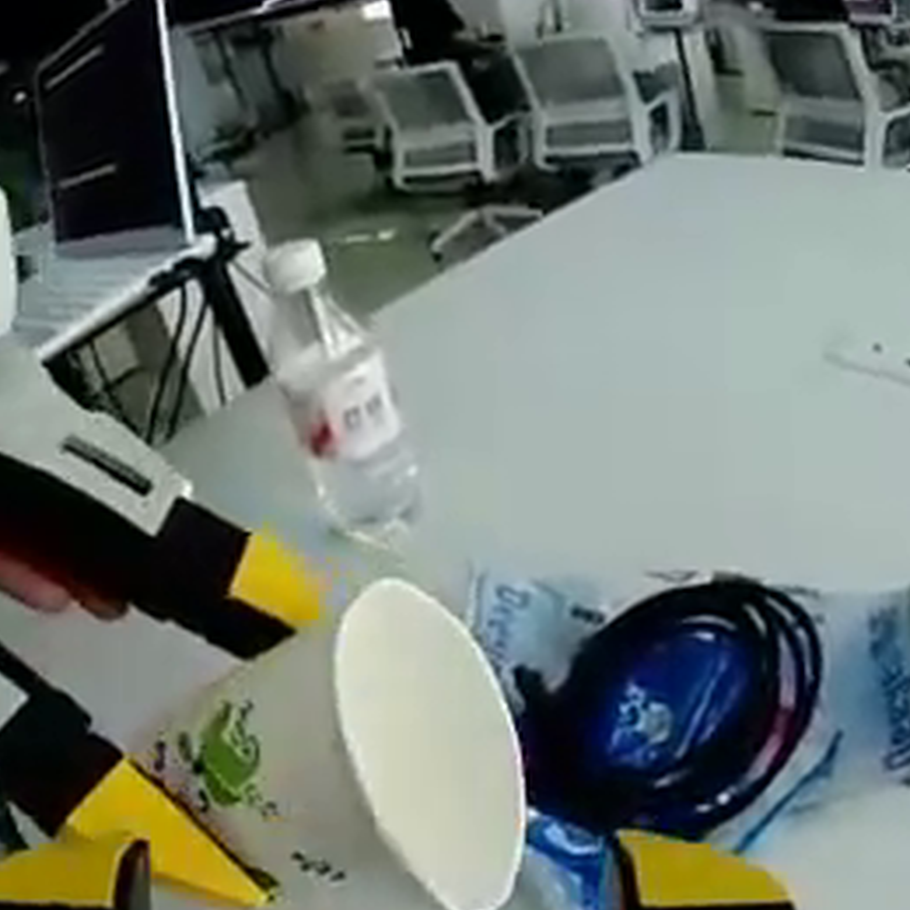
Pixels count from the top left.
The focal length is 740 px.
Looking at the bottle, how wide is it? 5.3cm
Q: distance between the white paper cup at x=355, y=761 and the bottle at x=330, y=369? 26.7cm
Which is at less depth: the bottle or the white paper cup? the white paper cup
